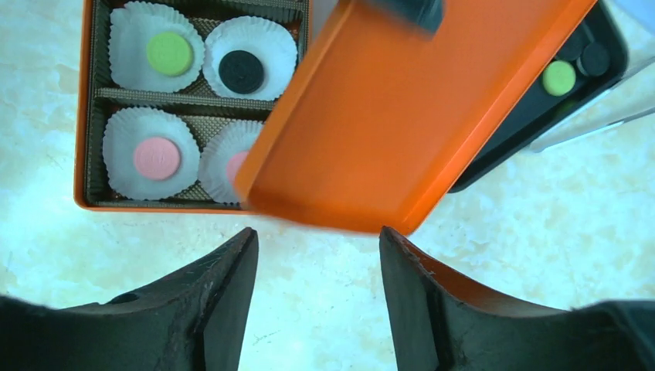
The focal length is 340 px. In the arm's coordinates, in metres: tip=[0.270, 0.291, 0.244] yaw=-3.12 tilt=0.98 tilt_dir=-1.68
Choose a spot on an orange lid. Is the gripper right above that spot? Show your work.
Orange lid: at (396, 102)
Where the gripper would land: (280, 224)
Error right in the picture ≈ 0.064 m
Error up in the picture ≈ 0.087 m
Picture right, in the arm's axes = (cos(yaw), sin(yaw)) = (cos(-3.12), sin(-3.12)) = (-1.000, -0.022)
Picture up, in the arm's axes = (-sin(yaw), cos(yaw)) = (0.022, -1.000)
Move = error right × picture right + error up × picture up = 0.064 × (-1.000, -0.022) + 0.087 × (0.022, -1.000) = (-0.062, -0.088) m
New position = tip + move = (0.270, 0.291) + (-0.062, -0.088) = (0.208, 0.203) m
Distance to move = √((-0.062)² + (-0.088)²) = 0.108 m
Lined up (within 0.02 m)? 0.108 ≥ 0.02, so no
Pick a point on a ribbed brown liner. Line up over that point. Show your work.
Ribbed brown liner: at (205, 111)
Where the gripper would land: (280, 224)
Error right in the picture ≈ -0.080 m
Error up in the picture ≈ 0.113 m
Picture right, in the arm's axes = (cos(yaw), sin(yaw)) = (cos(-3.12), sin(-3.12)) = (-1.000, -0.022)
Picture up, in the arm's axes = (-sin(yaw), cos(yaw)) = (0.022, -1.000)
Move = error right × picture right + error up × picture up = -0.080 × (-1.000, -0.022) + 0.113 × (0.022, -1.000) = (0.082, -0.111) m
New position = tip + move = (0.270, 0.291) + (0.082, -0.111) = (0.352, 0.180) m
Distance to move = √(0.082² + (-0.111)²) = 0.138 m
Lined up to begin with (within 0.02 m)? 0.138 ≥ 0.02, so no
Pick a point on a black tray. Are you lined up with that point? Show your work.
Black tray: at (540, 110)
Where the gripper would land: (280, 224)
Error right in the picture ≈ 0.336 m
Error up in the picture ≈ 0.153 m
Picture right, in the arm's axes = (cos(yaw), sin(yaw)) = (cos(-3.12), sin(-3.12)) = (-1.000, -0.022)
Picture up, in the arm's axes = (-sin(yaw), cos(yaw)) = (0.022, -1.000)
Move = error right × picture right + error up × picture up = 0.336 × (-1.000, -0.022) + 0.153 × (0.022, -1.000) = (-0.333, -0.160) m
New position = tip + move = (0.270, 0.291) + (-0.333, -0.160) = (-0.063, 0.131) m
Distance to move = √((-0.333)² + (-0.160)²) = 0.369 m
Lined up (within 0.02 m)? 0.369 ≥ 0.02, so no
